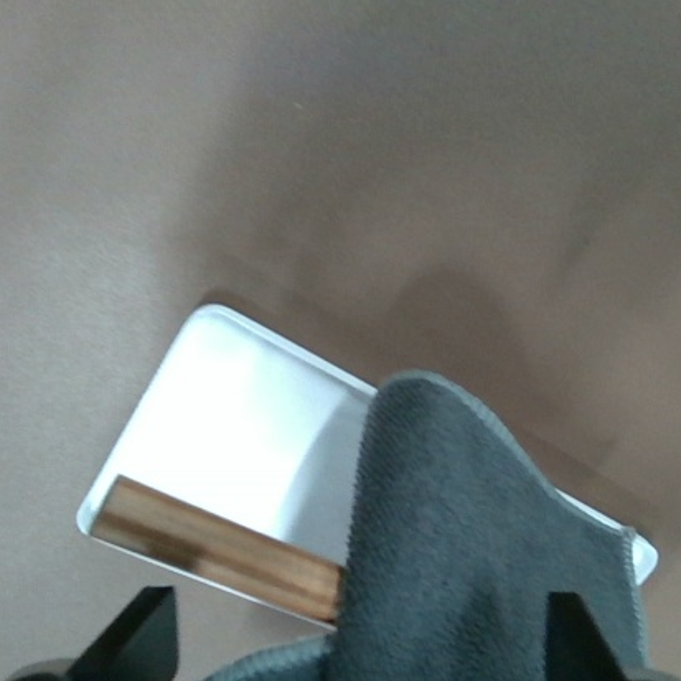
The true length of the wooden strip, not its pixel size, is 6 cm.
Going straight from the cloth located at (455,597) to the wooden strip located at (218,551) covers 6 cm.
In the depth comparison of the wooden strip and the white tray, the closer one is the wooden strip.
